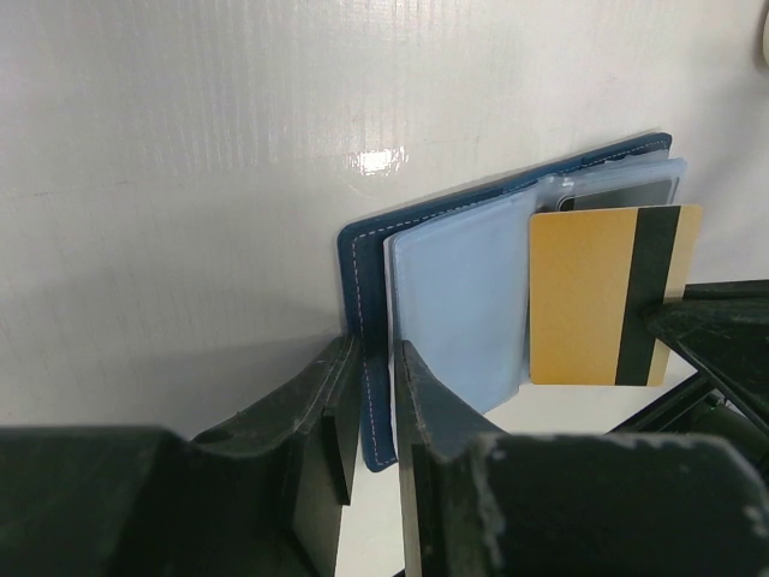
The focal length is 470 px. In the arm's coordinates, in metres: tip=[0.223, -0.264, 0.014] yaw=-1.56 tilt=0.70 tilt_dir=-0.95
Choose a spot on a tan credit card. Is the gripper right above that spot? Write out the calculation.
Tan credit card: pixel (604, 265)
Where the gripper would land: (369, 338)
Error right in the image ≈ 0.091 m
Error up in the image ≈ 0.010 m
Image right, in the arm's axes = (cos(yaw), sin(yaw)) = (cos(-1.56), sin(-1.56)) = (0.011, -1.000)
Image up, in the arm's axes = (-sin(yaw), cos(yaw)) = (1.000, 0.011)
Move = error right * image right + error up * image up = 0.091 * (0.011, -1.000) + 0.010 * (1.000, 0.011) = (0.011, -0.091) m
Target = tip + move = (0.223, -0.264) + (0.011, -0.091) = (0.234, -0.355) m
Distance to move = sqrt(0.011^2 + (-0.091)^2) = 0.092 m
Lined up (within 0.02 m)? 0.092 >= 0.02, so no
